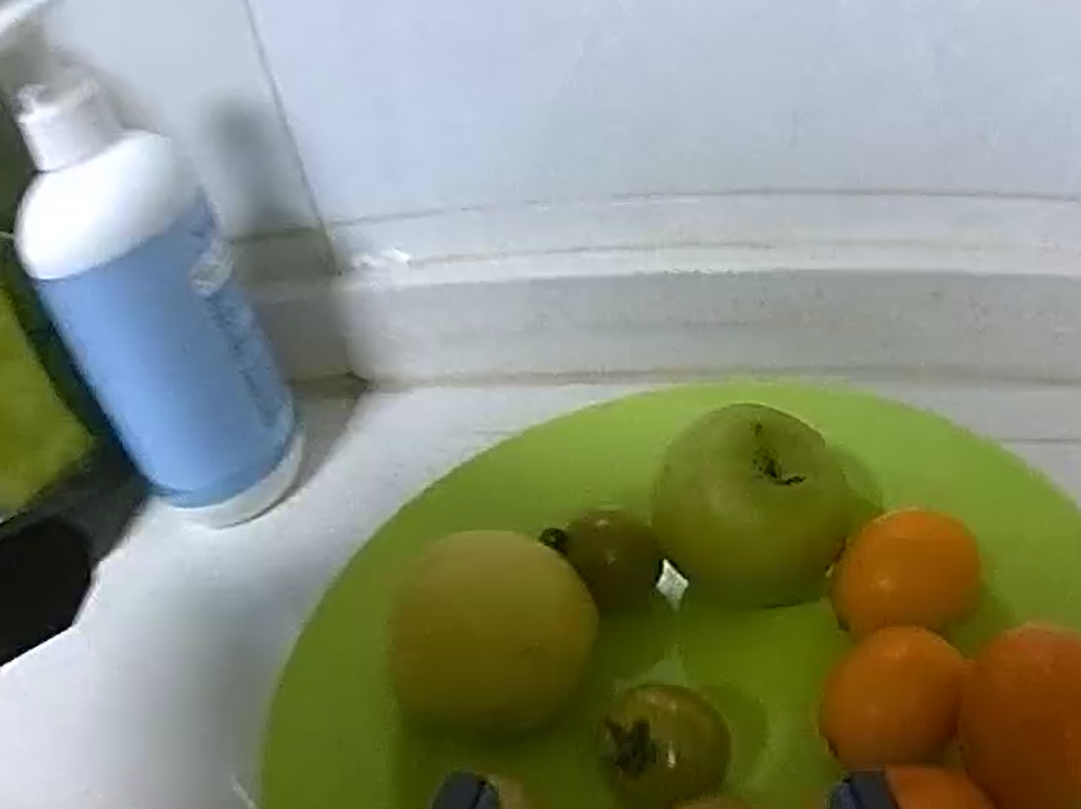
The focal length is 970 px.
A gripper closing on the yellow-green fruit @ (488, 621) needs an opening of about 0.05 meters.
The image puts the yellow-green fruit @ (488, 621) at a depth of 0.21 meters.
